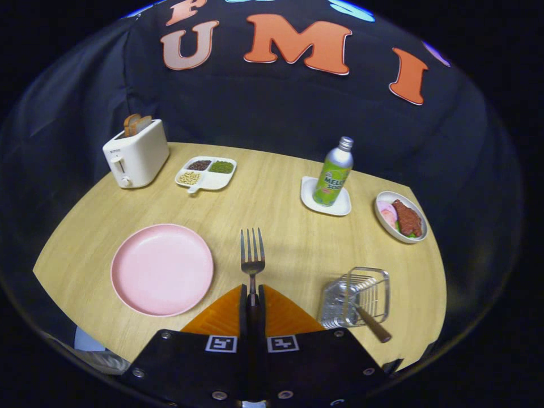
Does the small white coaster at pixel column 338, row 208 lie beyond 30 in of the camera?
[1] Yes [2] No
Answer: [2]
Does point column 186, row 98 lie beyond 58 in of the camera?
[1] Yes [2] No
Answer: [2]
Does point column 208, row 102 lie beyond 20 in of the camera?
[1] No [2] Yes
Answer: [2]
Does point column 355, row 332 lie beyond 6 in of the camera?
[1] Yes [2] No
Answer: [1]
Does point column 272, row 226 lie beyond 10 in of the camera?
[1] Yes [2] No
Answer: [1]
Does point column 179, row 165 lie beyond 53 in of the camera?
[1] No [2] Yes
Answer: [1]
